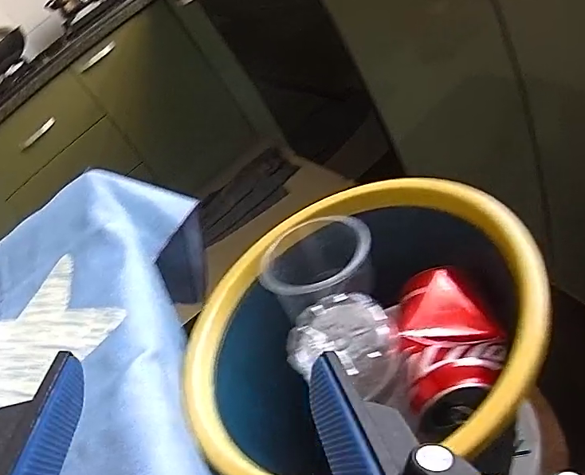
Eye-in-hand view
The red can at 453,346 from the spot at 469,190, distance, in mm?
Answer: approximately 100mm
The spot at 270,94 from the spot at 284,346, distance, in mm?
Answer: approximately 1159mm
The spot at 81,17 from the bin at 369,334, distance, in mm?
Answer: approximately 1747mm
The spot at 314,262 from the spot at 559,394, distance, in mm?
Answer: approximately 664mm
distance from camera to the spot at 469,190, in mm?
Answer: approximately 307mm
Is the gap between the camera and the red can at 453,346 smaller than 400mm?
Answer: yep
